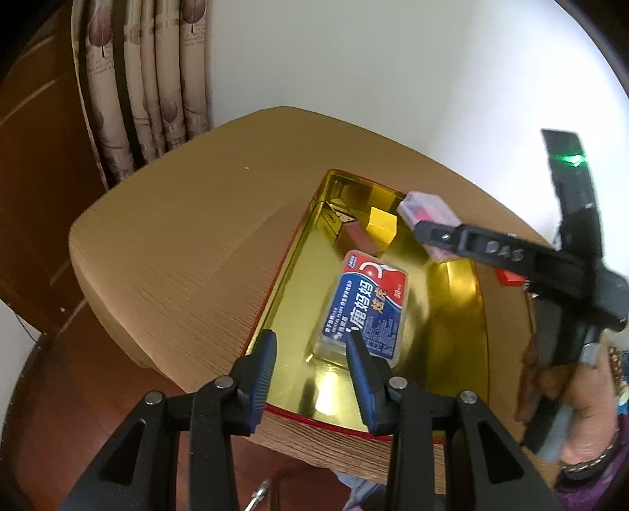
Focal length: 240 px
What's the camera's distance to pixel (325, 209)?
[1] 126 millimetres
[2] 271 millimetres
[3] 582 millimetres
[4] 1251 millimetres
2
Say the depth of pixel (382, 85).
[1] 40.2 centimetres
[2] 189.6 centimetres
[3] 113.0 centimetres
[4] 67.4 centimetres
1
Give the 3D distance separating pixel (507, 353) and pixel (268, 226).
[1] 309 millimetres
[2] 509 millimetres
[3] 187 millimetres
1
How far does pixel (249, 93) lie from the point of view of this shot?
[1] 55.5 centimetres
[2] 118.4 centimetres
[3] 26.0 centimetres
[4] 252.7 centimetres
1
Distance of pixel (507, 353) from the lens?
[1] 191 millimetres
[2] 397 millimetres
1
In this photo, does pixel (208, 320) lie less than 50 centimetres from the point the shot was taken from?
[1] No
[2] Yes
2
